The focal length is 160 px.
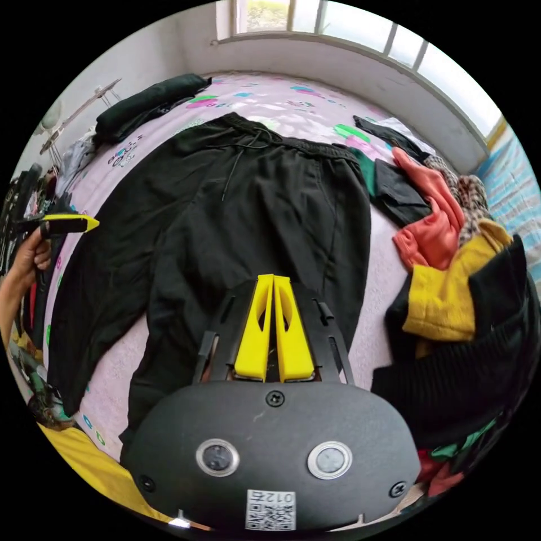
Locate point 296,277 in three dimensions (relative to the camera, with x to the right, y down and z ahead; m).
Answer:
(0.038, 0.003, 0.218)

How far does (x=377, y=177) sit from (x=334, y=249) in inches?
9.76

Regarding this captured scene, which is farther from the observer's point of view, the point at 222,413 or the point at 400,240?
the point at 400,240

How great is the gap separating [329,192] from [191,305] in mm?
301

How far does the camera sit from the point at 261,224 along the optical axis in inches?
9.33

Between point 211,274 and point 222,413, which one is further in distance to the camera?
point 211,274

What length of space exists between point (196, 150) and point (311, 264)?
36.2cm

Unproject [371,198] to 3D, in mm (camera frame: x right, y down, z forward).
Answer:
(221, -165, 274)

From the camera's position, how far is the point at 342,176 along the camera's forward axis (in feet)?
0.835

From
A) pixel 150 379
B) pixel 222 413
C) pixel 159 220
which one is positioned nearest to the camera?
pixel 222 413

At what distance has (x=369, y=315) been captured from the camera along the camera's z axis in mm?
223

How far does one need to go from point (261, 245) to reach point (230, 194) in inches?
4.45

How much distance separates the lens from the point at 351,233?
0.241 meters

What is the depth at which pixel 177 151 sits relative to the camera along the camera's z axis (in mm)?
266

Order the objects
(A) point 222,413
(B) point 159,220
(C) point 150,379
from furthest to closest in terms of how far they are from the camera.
1. (B) point 159,220
2. (C) point 150,379
3. (A) point 222,413

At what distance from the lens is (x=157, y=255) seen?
0.217 m

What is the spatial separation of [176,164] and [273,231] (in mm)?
279

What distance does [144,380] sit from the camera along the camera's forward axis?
0.175 m

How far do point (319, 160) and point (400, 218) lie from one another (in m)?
0.212

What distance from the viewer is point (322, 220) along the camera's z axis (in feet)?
0.797

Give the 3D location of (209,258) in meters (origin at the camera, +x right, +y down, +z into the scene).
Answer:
(-0.085, -0.025, 0.216)

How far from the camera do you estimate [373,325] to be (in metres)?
0.220
